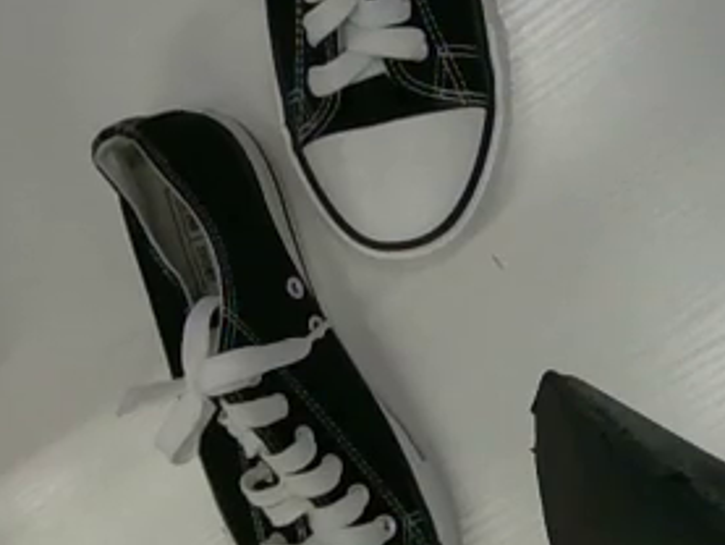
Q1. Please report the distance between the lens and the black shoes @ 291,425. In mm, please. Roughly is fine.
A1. 391 millimetres.

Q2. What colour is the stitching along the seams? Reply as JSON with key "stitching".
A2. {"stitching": "white"}

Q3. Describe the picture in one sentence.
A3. Two black low-top sneakers with white laces lie on a pale surface, pointing roughly the same way, with a dark gripper finger at the lower right.

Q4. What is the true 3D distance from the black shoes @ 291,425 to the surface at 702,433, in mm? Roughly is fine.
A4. 165 millimetres.

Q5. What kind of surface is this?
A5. A smooth, pale, slightly shiny surface

